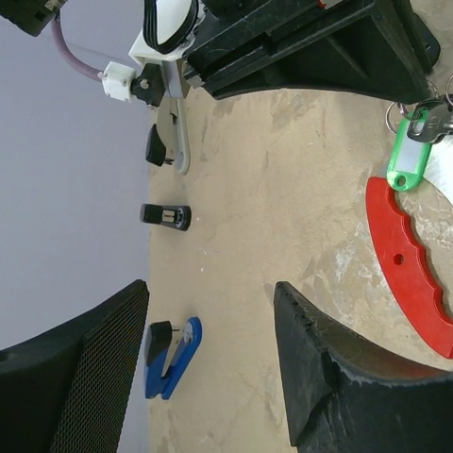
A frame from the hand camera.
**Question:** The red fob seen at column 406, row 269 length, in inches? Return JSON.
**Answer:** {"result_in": 4.5}

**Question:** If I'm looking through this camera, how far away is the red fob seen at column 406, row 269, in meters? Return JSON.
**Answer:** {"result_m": 0.214}

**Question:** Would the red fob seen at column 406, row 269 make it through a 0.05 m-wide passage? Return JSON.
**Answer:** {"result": true}

